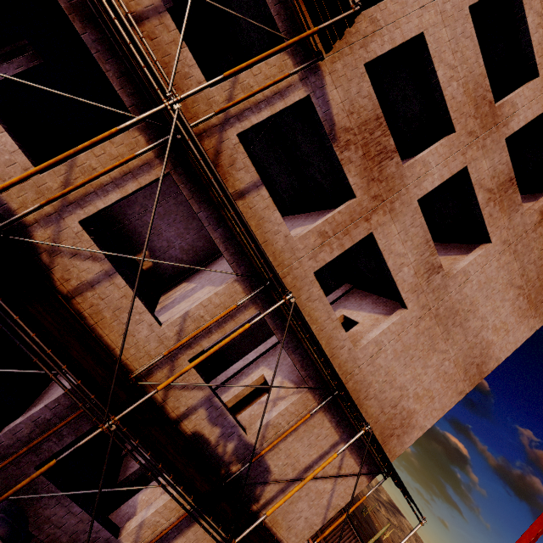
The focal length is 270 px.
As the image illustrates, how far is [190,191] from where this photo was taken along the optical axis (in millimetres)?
6332

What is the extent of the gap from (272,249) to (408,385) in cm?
672

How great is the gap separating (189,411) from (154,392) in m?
2.49

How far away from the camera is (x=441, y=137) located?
9312mm

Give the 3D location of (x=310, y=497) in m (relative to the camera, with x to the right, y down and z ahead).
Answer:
(1.22, 7.15, 8.59)

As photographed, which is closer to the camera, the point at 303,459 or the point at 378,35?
the point at 378,35

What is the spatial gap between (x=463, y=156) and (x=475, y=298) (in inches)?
189

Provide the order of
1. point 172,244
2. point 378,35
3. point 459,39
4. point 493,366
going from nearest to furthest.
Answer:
point 378,35, point 459,39, point 493,366, point 172,244

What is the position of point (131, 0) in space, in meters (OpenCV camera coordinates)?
(-2.85, -5.51, 5.52)

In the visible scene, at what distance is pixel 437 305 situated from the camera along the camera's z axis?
9.07m

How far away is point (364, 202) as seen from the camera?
304 inches

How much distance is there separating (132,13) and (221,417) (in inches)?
374

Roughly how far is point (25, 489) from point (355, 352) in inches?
348

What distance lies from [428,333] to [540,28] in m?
10.5

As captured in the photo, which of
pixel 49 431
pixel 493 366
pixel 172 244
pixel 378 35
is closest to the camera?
pixel 49 431

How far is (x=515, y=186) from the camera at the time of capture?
938 centimetres

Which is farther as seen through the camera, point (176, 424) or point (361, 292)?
point (361, 292)

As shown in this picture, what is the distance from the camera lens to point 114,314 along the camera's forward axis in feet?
20.4

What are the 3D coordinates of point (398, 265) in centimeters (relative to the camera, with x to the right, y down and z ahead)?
(391, -20, 838)

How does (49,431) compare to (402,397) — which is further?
(402,397)

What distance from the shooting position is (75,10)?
5.28m

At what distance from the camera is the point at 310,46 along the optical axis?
6691 millimetres

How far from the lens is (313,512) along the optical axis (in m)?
8.71
